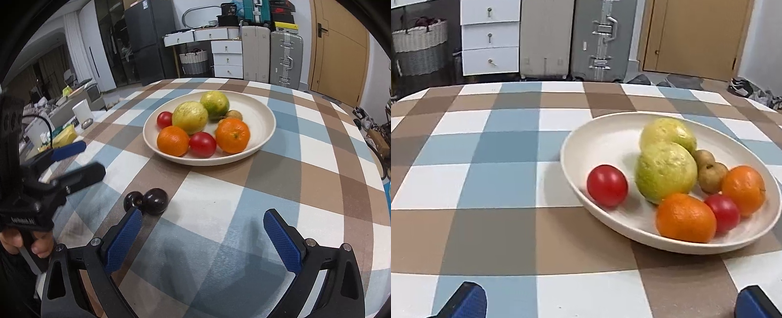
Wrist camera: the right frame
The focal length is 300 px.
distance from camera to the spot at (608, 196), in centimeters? About 25.0 cm from the camera.
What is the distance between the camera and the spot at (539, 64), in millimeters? About 1960 mm from the camera.
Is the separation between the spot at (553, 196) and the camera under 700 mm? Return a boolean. True
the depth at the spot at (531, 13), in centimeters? It's roughly 175.0 cm from the lens.
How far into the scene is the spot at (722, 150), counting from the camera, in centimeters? Looks like 34.2 cm.
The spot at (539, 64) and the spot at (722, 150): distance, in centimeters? Around 180.4 cm.
